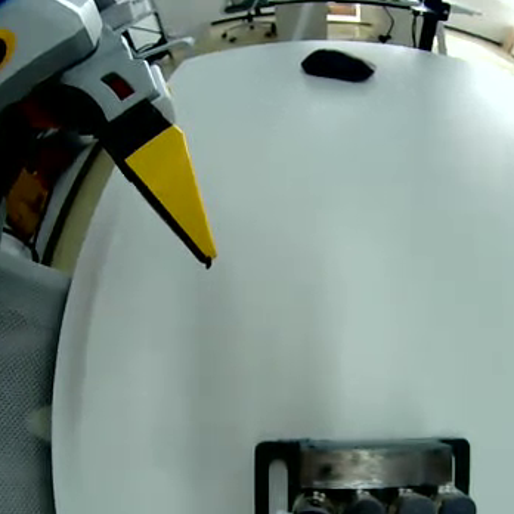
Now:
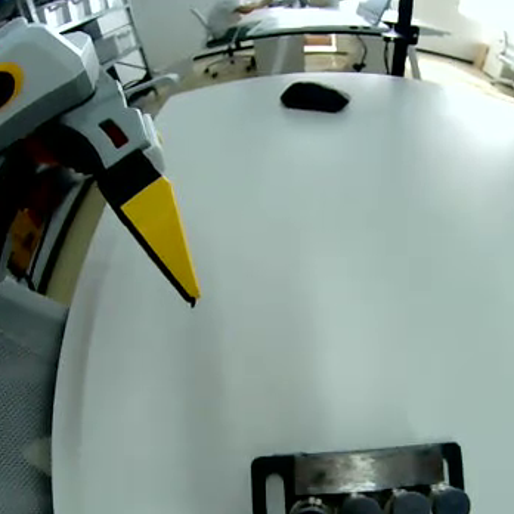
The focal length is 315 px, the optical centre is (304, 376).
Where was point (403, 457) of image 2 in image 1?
[413, 455]
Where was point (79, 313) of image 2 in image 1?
[81, 282]
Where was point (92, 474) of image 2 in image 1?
[92, 451]
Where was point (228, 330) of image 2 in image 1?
[237, 305]
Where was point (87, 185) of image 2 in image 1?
[98, 147]
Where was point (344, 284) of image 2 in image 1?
[362, 263]
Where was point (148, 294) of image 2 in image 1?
[154, 264]
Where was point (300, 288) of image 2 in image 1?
[315, 265]
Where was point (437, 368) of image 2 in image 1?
[453, 360]
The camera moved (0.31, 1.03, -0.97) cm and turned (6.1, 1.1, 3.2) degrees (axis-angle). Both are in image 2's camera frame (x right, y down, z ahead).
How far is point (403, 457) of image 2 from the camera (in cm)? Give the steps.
Same point in image 1: (413, 455)
Lens distortion: too large to triangulate
Estimated depth ≈ 15.2 cm
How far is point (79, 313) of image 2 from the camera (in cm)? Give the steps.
Same point in image 1: (81, 282)
Lens distortion: too large to triangulate
Estimated depth ≈ 23.6 cm
